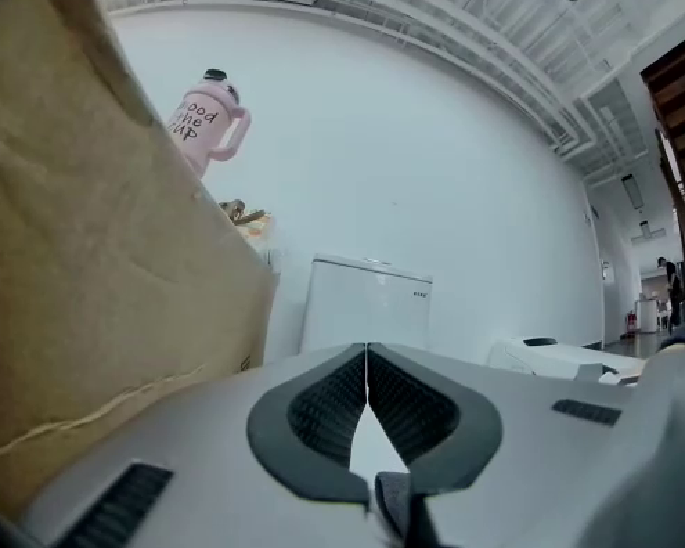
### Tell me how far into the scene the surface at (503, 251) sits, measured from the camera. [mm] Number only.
973

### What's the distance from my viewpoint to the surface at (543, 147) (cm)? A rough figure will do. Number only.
135

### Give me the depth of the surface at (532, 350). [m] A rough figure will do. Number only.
0.60

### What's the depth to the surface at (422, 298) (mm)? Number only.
580

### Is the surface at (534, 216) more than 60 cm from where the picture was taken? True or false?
True

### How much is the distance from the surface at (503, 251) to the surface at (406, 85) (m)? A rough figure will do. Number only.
1.23

